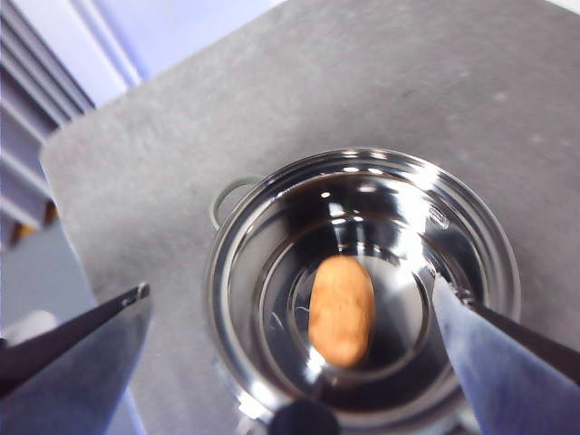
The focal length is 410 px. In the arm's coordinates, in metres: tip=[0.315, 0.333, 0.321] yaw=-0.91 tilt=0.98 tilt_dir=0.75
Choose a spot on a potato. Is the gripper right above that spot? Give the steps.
Potato: pixel (342, 311)
Spot straight below the gripper: (332, 413)
Offset right in the picture: about 0.013 m
Offset up in the picture: about 0.070 m
Picture right, in the arm's axes = (cos(yaw), sin(yaw)) = (cos(-0.91), sin(-0.91)) = (0.614, -0.790)
Picture up, in the arm's axes = (-sin(yaw), cos(yaw)) = (0.790, 0.614)
Move = offset right * picture right + offset up * picture up = 0.013 * (0.614, -0.790) + 0.070 * (0.790, 0.614) = (0.063, 0.033) m
Goal = tip + move = (0.315, 0.333) + (0.063, 0.033) = (0.378, 0.366) m
Distance to move = sqrt(0.063^2 + 0.033^2) = 0.071 m
Lined up (within 0.02 m)? 0.071 >= 0.02, so no
